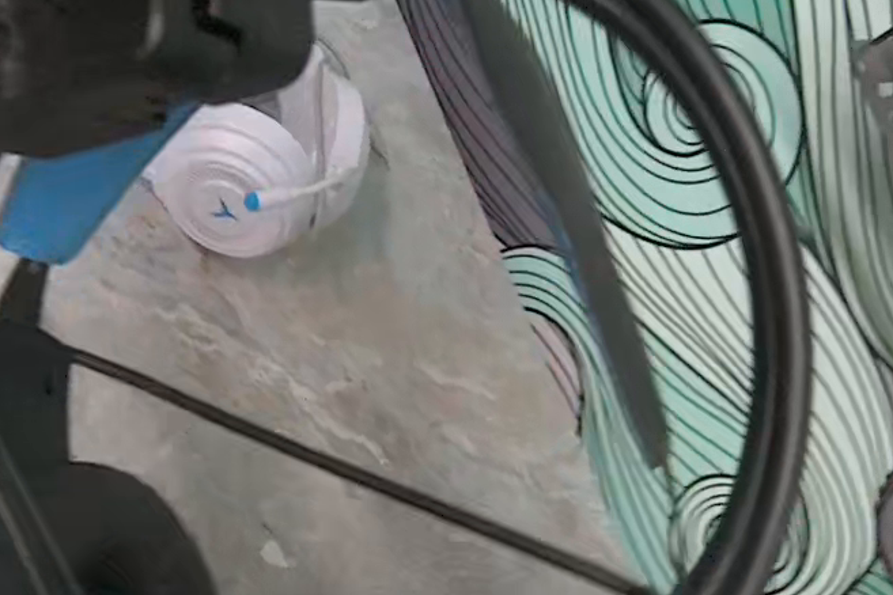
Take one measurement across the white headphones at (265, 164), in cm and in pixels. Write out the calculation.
True size ~ 13.4 cm
Endpoints: (171, 215), (364, 112)
Apparent size = sqrt((364 - 171)**2 + (215 - 112)**2) = 219 px
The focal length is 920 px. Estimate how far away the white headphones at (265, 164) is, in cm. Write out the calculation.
Depth = focal length * true size / apparent size = 920 * 13.4 / 219 = 56.3 cm
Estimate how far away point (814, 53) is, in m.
0.594
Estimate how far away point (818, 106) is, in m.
0.599
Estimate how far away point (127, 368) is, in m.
0.539
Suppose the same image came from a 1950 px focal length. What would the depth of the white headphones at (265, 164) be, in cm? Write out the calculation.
Depth = focal length * true size / apparent size = 1950 * 13.4 / 219 = 119.3 cm
